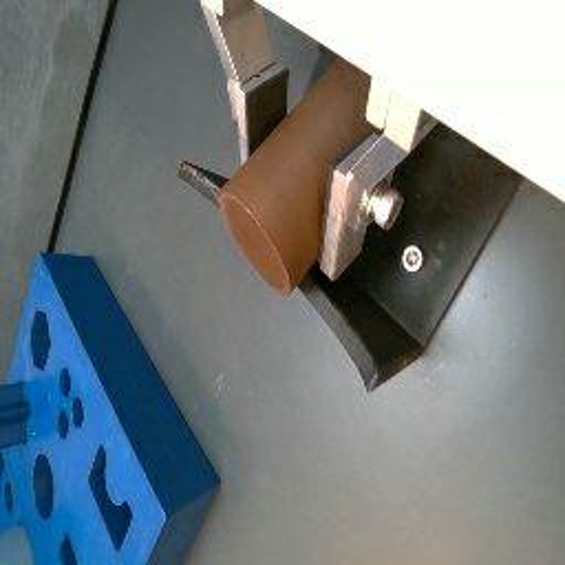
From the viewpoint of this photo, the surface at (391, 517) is 7.2 inches away.
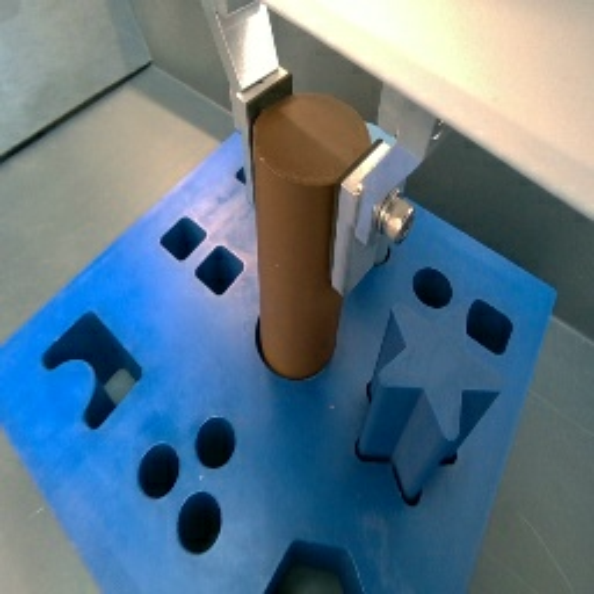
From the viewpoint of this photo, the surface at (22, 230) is 11.9 inches away.
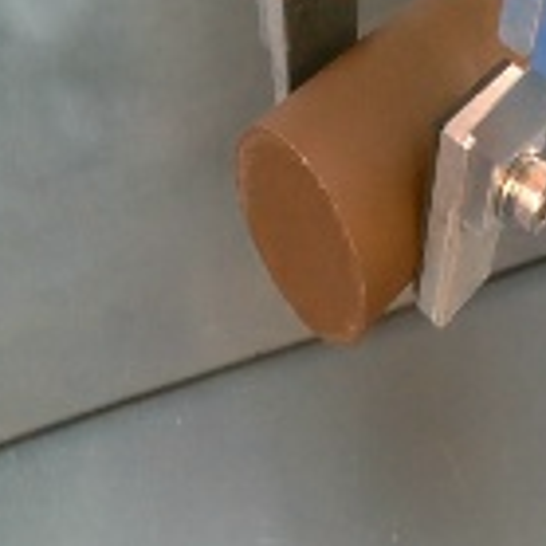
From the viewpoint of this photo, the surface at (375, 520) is 11.0 inches away.
